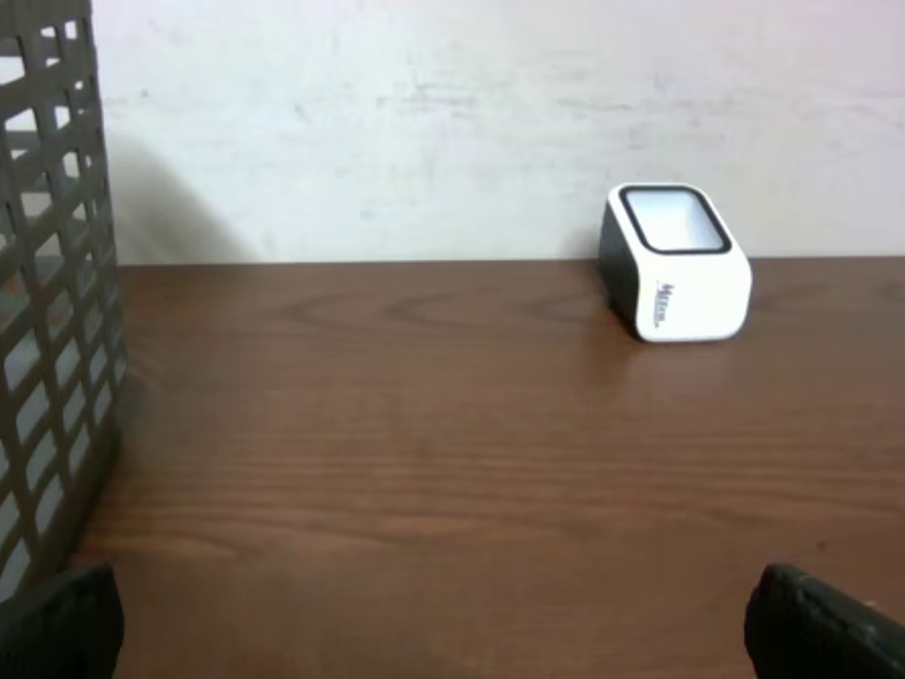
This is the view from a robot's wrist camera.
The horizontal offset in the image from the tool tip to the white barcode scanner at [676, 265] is 17.5 centimeters right.
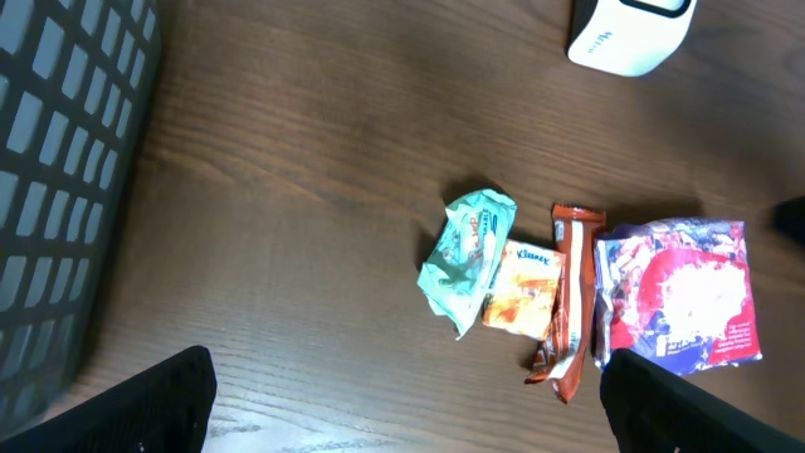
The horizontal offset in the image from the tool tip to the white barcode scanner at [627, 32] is 18.8 centimeters right.
